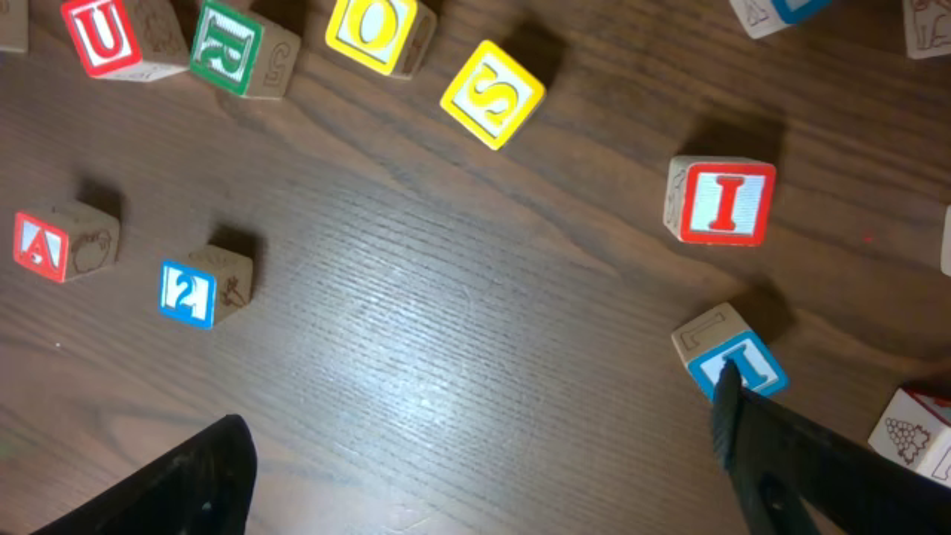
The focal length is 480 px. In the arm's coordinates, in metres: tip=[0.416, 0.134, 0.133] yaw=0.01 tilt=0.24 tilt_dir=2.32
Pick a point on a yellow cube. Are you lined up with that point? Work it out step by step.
Yellow cube: at (381, 30)
Spot straight below the gripper: (520, 266)
Offset right in the image ≈ -0.052 m
Offset up in the image ≈ 0.098 m
Image right, in the arm's axes = (cos(yaw), sin(yaw)) = (cos(0.01), sin(0.01)) = (1.000, 0.010)
Image up, in the arm's axes = (-sin(yaw), cos(yaw)) = (-0.010, 1.000)
Move = offset right × image right + offset up × image up = -0.052 × (1.000, 0.010) + 0.098 × (-0.010, 1.000) = (-0.053, 0.097) m
New position = tip + move = (0.416, 0.134) + (-0.053, 0.097) = (0.363, 0.231) m
Length of the move = √((-0.053)² + 0.097²) = 0.111 m
Lined up (within 0.02 m)? 0.111 ≥ 0.02, so no
